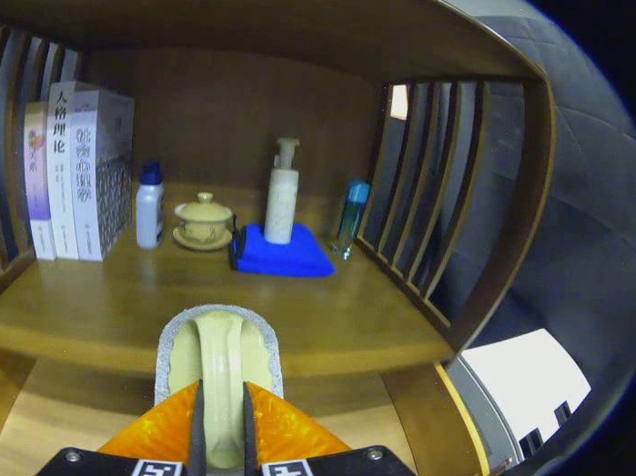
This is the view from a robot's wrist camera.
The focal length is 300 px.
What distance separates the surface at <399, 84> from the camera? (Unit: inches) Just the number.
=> 17.4
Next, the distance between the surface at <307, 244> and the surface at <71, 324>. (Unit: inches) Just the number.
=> 13.6
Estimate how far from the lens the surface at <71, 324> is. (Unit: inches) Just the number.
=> 7.6
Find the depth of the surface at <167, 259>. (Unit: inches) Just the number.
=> 13.8
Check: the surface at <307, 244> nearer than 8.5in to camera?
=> no
